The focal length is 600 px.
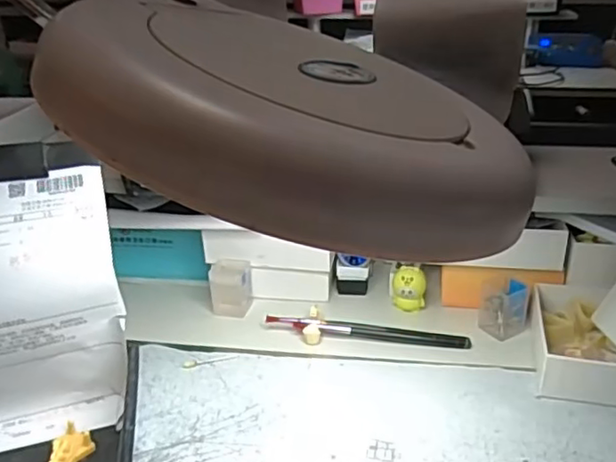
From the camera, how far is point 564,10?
1.940 metres

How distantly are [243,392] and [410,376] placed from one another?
0.470 ft

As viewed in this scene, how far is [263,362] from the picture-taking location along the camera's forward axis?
0.546m

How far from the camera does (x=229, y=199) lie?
0.191 m

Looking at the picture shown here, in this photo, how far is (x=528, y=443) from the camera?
436 mm

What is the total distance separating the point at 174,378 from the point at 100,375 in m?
0.075

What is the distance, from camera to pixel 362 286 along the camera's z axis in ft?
2.132

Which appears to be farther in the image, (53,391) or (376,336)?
(376,336)

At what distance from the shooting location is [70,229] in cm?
43.8

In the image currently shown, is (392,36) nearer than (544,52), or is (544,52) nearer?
(392,36)

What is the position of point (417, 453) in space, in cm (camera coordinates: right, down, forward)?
(7.9, 16.2, 43.3)

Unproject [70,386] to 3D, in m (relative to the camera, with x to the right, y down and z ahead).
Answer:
(-0.180, 0.119, 0.470)

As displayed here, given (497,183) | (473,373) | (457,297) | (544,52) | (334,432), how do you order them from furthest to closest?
(544,52) > (457,297) > (473,373) > (334,432) > (497,183)

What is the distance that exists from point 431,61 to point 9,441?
1.635 ft

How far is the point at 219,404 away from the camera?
496 mm

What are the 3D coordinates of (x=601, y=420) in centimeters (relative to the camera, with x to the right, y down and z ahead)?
(22.6, 14.6, 45.1)

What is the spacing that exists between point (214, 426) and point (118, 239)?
28.5 centimetres

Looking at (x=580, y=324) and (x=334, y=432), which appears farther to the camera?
(x=580, y=324)

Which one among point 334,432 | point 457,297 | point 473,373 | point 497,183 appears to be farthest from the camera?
point 457,297

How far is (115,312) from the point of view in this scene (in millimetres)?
450

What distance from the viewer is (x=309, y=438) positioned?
0.453 meters

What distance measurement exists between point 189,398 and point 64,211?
7.11 inches

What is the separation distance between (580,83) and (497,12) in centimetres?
124.9
